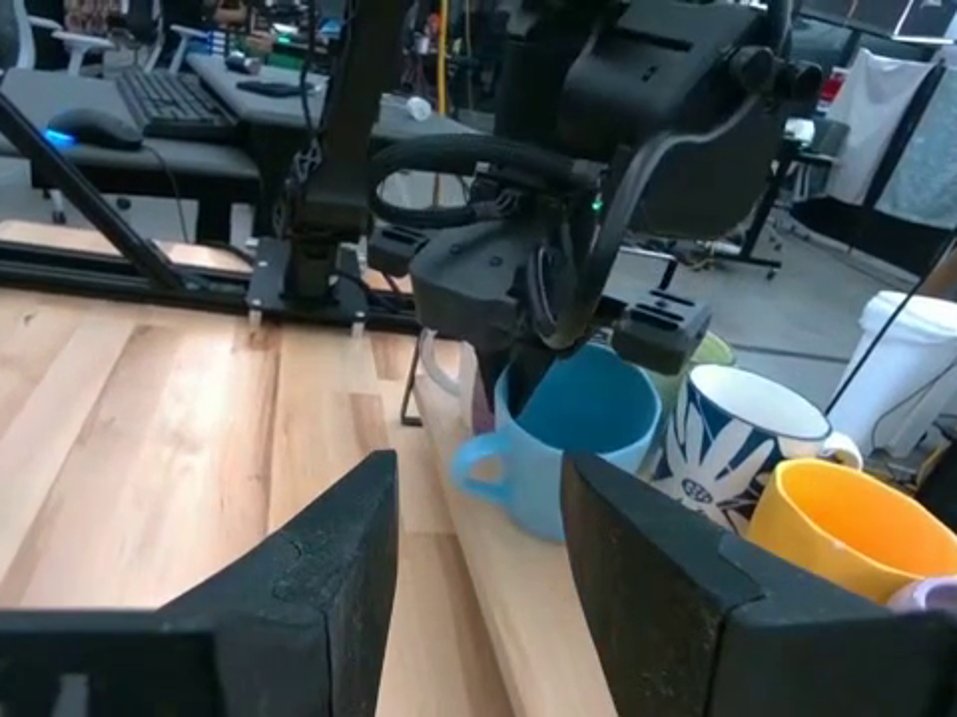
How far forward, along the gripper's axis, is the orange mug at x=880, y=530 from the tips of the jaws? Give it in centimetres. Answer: 19.9
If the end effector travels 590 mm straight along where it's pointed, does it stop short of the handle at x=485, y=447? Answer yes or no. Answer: No
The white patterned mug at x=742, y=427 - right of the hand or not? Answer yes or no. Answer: Yes
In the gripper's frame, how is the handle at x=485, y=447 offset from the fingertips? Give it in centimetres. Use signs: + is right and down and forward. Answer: [2.5, 13.2, 25.9]
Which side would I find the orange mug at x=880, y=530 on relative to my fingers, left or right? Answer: right
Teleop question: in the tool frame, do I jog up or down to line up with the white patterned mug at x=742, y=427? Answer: down
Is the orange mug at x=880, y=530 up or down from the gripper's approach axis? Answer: down
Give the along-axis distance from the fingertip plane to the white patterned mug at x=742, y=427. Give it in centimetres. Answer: 23.5
